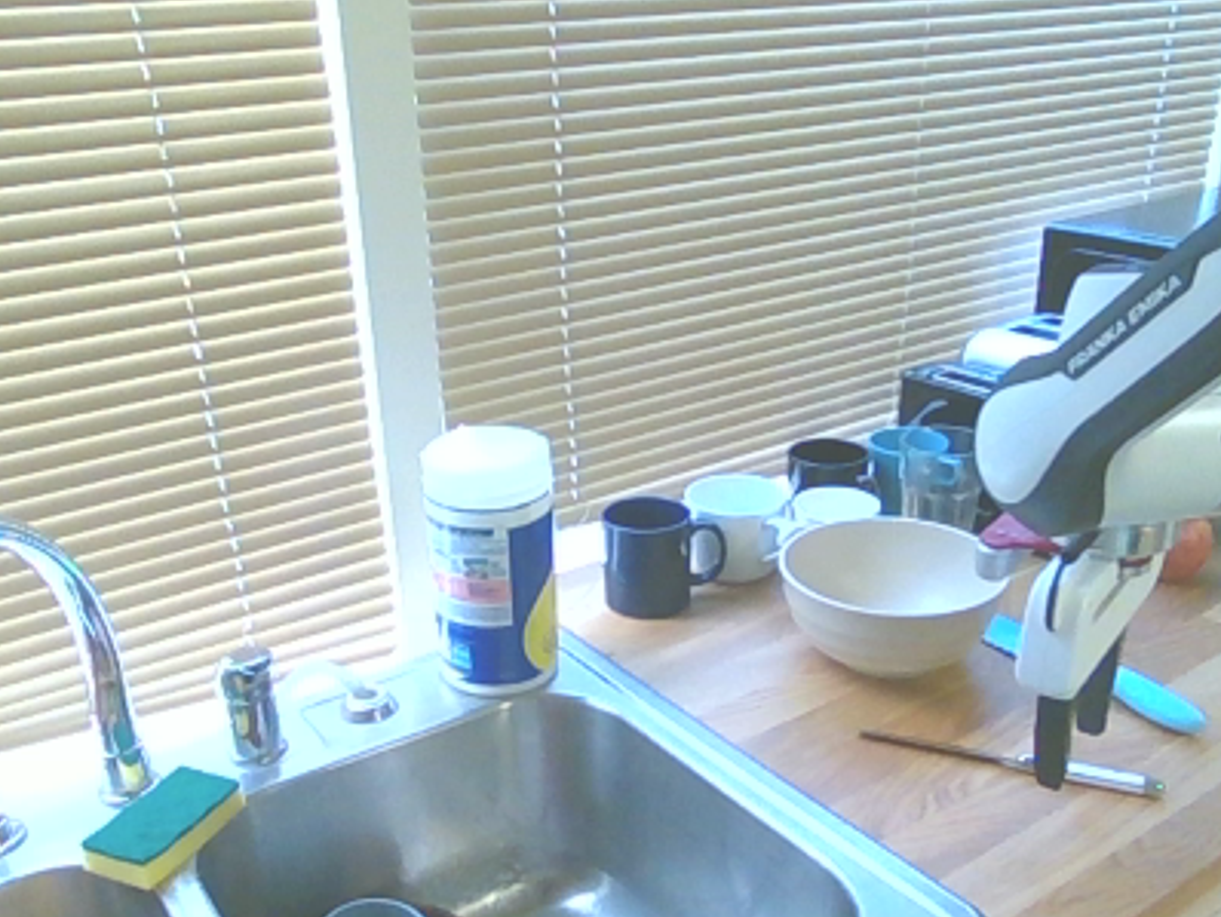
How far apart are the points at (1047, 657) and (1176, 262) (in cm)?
28.3
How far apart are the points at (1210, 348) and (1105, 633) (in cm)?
30.6
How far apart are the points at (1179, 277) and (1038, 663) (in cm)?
28.6
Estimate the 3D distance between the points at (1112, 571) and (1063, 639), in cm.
6.4
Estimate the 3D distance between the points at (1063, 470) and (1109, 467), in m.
0.022
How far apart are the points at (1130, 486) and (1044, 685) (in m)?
0.168
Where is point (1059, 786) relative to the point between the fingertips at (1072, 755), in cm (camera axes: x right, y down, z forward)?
-2.6, 1.3, -4.0
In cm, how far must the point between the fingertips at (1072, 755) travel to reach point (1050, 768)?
5.4
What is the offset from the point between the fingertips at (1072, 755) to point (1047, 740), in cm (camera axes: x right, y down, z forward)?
-4.0, -2.0, -5.2
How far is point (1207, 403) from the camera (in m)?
0.626
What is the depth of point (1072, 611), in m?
0.725
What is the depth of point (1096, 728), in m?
0.881
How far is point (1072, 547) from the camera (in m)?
0.738
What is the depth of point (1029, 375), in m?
0.636
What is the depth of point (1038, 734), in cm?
80.8
